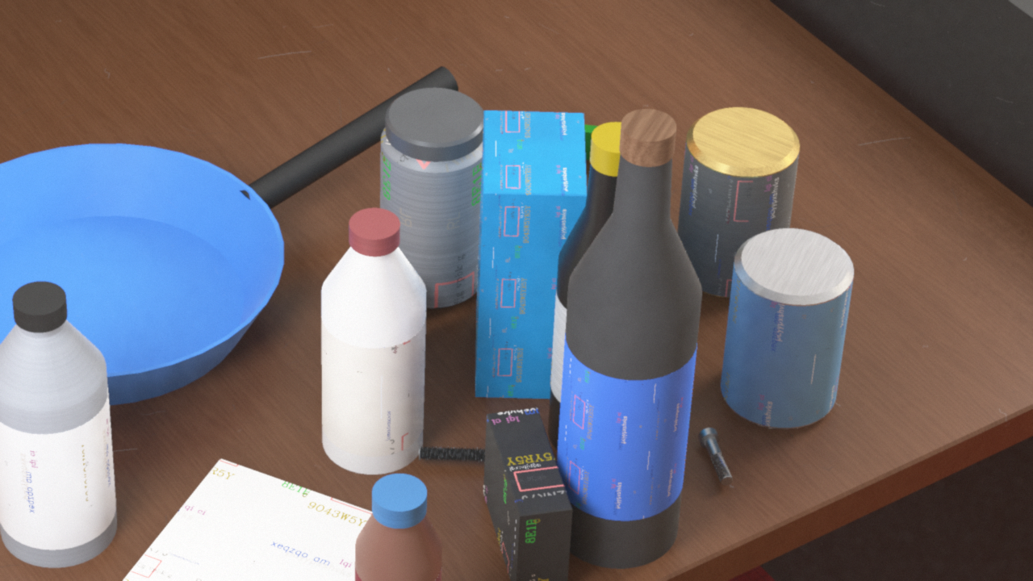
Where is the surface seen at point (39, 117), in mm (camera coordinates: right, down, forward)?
(-338, -123, 2061)

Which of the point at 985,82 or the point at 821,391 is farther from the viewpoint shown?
the point at 985,82

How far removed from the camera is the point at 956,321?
192.5 centimetres

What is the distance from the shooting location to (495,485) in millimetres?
1737

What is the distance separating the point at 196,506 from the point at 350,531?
9.5 cm

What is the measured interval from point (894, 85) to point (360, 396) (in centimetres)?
61.9

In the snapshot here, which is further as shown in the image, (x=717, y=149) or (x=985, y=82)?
(x=985, y=82)

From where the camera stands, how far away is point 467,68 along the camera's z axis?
2127 mm

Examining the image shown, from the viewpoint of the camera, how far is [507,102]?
2.096 meters

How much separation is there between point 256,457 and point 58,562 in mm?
148

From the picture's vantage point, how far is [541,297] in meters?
1.795

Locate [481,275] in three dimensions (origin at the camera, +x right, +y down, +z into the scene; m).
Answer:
(-0.022, -0.009, 1.784)

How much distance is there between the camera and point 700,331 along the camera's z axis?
1907 millimetres

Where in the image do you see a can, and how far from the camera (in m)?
(733, 188), 1.870 m

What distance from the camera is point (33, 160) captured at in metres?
1.952

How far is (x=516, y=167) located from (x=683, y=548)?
0.252 meters

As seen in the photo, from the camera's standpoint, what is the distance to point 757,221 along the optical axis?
1.889 metres
